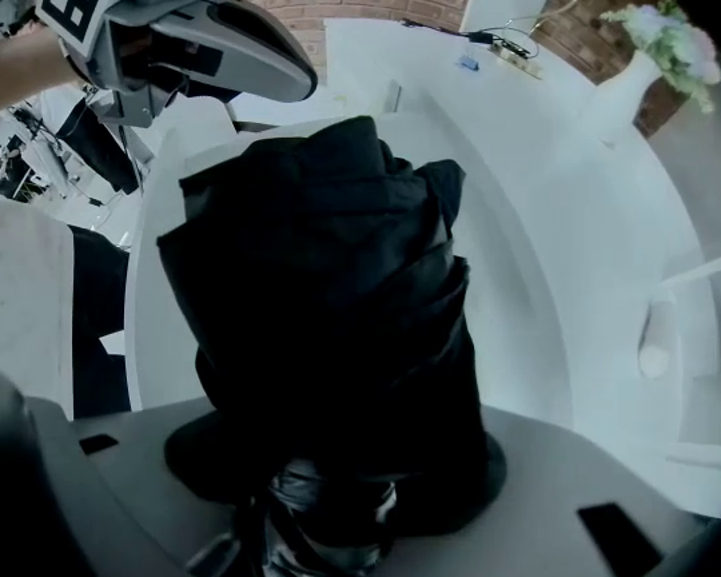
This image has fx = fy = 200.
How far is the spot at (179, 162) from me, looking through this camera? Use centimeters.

approximately 14.7 cm

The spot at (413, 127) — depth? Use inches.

approximately 7.6 in

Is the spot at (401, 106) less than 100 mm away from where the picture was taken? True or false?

false

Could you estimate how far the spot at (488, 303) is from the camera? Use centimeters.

approximately 18.5 cm

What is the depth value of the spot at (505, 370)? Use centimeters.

approximately 17.3 cm

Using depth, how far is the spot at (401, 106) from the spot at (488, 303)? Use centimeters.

approximately 23.5 cm

